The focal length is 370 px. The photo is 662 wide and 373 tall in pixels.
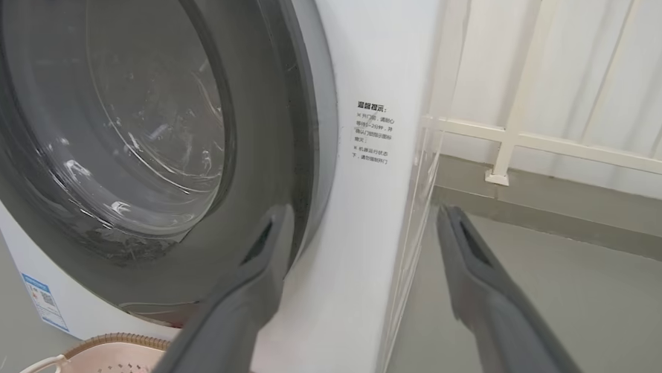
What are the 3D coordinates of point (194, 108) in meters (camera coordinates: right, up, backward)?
(-0.139, 0.079, -0.379)

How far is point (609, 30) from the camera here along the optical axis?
996 mm

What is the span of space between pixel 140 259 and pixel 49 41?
10.83 inches

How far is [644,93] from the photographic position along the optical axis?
1013 millimetres

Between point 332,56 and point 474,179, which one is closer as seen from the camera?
point 332,56

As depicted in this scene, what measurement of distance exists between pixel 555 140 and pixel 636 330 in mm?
579

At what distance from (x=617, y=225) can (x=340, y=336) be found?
1.00 m

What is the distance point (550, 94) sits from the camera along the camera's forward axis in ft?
3.67

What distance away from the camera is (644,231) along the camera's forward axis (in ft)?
3.14

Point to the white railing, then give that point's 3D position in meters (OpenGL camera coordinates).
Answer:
(622, 158), at (0.862, 0.084, -1.018)

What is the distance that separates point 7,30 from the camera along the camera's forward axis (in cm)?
40.1

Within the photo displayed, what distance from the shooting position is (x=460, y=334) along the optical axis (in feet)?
2.35

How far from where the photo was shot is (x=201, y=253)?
37.9 cm

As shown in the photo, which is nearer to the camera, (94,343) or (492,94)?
(94,343)

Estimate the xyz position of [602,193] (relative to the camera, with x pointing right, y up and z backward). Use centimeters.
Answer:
(90.8, -2.2, -116.1)

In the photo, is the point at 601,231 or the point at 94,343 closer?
the point at 94,343

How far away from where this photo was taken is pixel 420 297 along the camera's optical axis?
799 mm

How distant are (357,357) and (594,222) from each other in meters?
0.94
